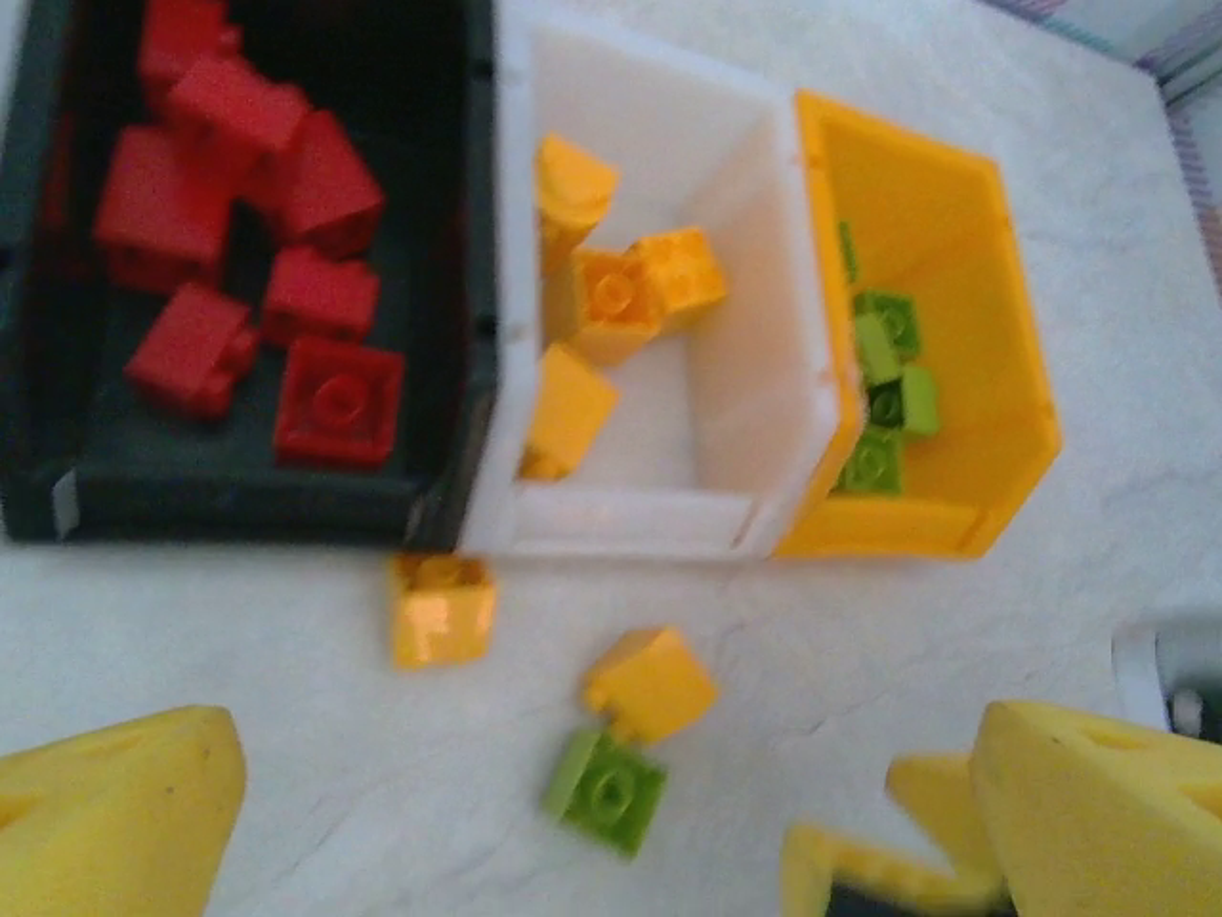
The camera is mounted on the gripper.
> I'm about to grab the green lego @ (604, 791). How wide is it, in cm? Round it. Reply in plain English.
For the green lego @ (604, 791), the width is 4 centimetres.
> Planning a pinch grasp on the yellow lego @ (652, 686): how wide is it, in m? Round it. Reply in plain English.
Measured across, the yellow lego @ (652, 686) comes to 0.04 metres.
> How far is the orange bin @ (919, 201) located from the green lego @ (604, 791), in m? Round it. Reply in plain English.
The estimated distance from the green lego @ (604, 791) to the orange bin @ (919, 201) is 0.29 metres.
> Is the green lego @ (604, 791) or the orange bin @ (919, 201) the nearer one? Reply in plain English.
The nearer to the camera, of the green lego @ (604, 791) and the orange bin @ (919, 201), is the green lego.
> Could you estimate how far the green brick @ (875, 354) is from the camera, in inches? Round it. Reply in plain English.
The z-distance from the camera to the green brick @ (875, 354) is 13 inches.
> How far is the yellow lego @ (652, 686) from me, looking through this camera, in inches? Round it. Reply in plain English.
The range from the camera to the yellow lego @ (652, 686) is 10 inches.
